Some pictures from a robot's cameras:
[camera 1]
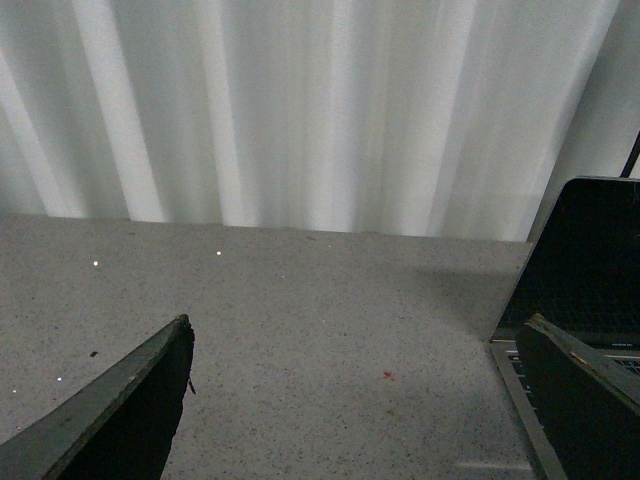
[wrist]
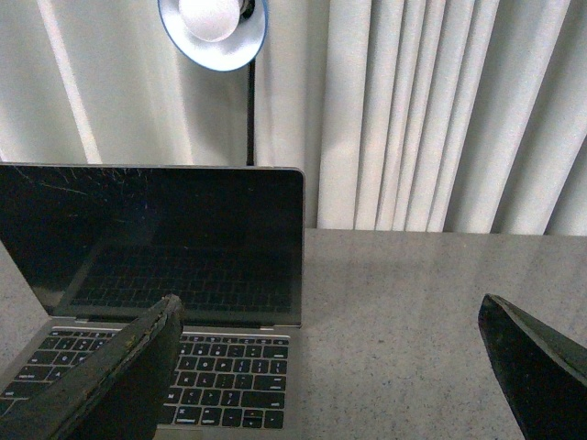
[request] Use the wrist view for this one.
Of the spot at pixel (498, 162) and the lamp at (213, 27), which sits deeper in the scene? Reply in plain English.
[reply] When the spot at pixel (498, 162) and the lamp at (213, 27) are compared by camera distance, the farther is the spot at pixel (498, 162).
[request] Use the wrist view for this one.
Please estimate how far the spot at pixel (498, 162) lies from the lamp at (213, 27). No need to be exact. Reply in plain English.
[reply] The spot at pixel (498, 162) and the lamp at (213, 27) are 0.45 m apart.
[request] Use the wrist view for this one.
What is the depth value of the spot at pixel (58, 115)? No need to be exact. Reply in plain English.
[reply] The spot at pixel (58, 115) appears at a camera distance of 0.58 m.
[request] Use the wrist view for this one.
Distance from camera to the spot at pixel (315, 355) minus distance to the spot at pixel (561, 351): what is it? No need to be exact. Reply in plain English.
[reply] Seen from the camera, the spot at pixel (315, 355) lies further off than the spot at pixel (561, 351) by about 0.33 m.
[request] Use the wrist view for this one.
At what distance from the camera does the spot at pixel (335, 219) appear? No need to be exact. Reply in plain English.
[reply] The camera sees the spot at pixel (335, 219) at a depth of 0.63 m.
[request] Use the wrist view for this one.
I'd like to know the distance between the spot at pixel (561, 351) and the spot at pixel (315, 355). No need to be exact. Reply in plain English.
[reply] The vector from the spot at pixel (561, 351) to the spot at pixel (315, 355) has a length of 0.35 m.
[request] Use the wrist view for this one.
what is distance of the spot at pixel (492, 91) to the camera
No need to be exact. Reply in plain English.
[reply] Seen from the camera, the spot at pixel (492, 91) lies at a depth of 0.52 m.
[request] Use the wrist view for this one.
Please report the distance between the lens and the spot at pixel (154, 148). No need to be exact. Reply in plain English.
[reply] In camera coordinates, the spot at pixel (154, 148) has a depth of 0.62 m.
